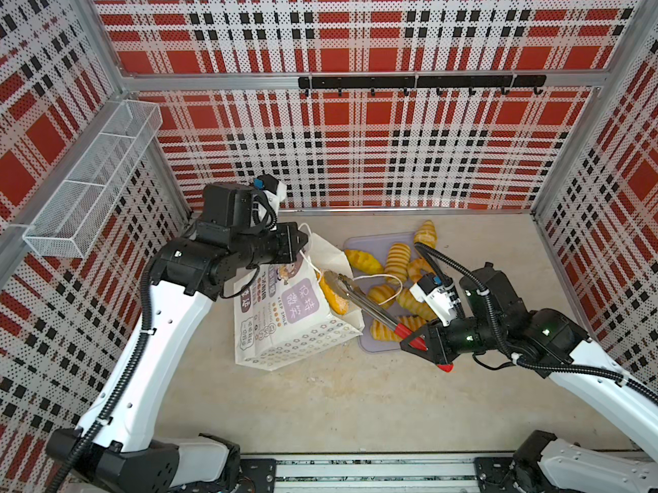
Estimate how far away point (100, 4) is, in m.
0.797
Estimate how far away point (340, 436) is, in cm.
81.4
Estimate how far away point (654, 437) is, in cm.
42.2
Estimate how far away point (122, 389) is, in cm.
39.6
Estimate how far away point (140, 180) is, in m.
1.027
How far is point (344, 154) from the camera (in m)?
1.130
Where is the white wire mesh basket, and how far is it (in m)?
(68, 223), 0.693 m
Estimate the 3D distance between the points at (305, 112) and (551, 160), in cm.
75.0
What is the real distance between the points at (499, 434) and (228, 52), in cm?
105.9
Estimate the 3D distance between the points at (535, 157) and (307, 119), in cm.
68.9
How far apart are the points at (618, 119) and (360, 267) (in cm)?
74.5
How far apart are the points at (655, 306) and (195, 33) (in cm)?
118.2
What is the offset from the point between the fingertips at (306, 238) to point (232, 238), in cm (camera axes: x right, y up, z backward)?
-8.8, -0.4, 16.1
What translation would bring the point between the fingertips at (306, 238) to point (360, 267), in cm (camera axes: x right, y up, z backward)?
11.4, -7.4, -36.9
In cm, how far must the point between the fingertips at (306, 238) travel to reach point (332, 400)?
40.3
